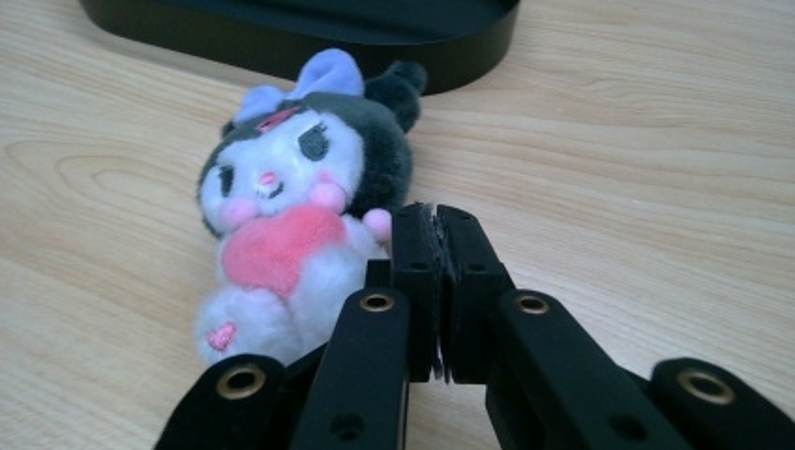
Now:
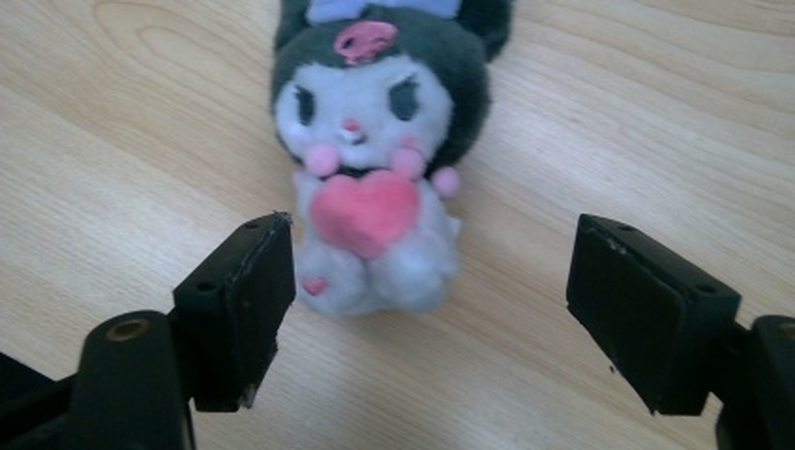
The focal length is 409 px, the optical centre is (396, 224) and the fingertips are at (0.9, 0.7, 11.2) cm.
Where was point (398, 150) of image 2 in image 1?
[315, 186]
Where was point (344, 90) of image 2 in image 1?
[258, 150]
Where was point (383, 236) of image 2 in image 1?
[298, 254]
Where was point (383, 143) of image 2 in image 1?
[299, 185]
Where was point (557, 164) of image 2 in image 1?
[506, 237]
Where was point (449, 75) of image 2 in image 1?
[354, 119]
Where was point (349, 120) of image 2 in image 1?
[264, 175]
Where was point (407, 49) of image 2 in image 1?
[313, 106]
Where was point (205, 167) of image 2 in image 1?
[129, 279]
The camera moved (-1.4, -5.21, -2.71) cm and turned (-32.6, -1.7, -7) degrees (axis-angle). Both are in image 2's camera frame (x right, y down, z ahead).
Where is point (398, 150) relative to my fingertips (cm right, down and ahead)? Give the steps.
In image 1: (315, 186)
Lens distortion: small
Corrected for the turn = (315, 186) rotated by (32.6, 1.7, 7) degrees = (331, -106)
Shift in y = -106 - 150 = -256 px
Pixels from centre = -106 - 224 = -330 px
Depth = (focal length × move down - pixels from centre × move ahead) / shift = (409 × (-5.21) - (-330) × (-2.71)) / (-256) = (-2130.89 - 894.3) / (-256) = -3025.19 / (-256) = 11.8 cm
Right of the camera = (x - centre x) × depth / focal length = (398 - 396) × 11.8 / 409 = 0.1 cm
Down from the camera = (y - centre y) × depth / focal length = (150 - 224) × 11.8 / 409 = -2.1 cm
From the fingertips = (right, down, depth) - fingertips = (0.1, -2.1, 11.8) - (0.9, 0.7, 11.2) = (-0.8, -2.8, 0.6) cm
Would closing now pinch that exact spot? no
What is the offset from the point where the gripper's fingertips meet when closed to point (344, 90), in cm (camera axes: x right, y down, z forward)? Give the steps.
In image 1: (258, 150)
Lens distortion: small
Corrected for the turn = (258, 150) rotated by (32.6, 1.7, 7) degrees = (256, -177)
Shift in y = -177 - 90 = -267 px
Pixels from centre = -177 - 224 = -401 px
Depth = (focal length × move down - pixels from centre × move ahead) / shift = (409 × (-5.21) - (-401) × (-2.71)) / (-267) = (-2130.89 - 1086.71) / (-267) = -3217.6 / (-267) = 12.1 cm
Right of the camera = (x - centre x) × depth / focal length = (344 - 396) × 12.1 / 409 = -1.5 cm
Down from the camera = (y - centre y) × depth / focal length = (90 - 224) × 12.1 / 409 = -4.0 cm
From the fingertips = (right, down, depth) - fingertips = (-1.5, -4.0, 12.1) - (0.9, 0.7, 11.2) = (-2.4, -4.7, 0.9) cm
Would closing now pinch that exact spot? no
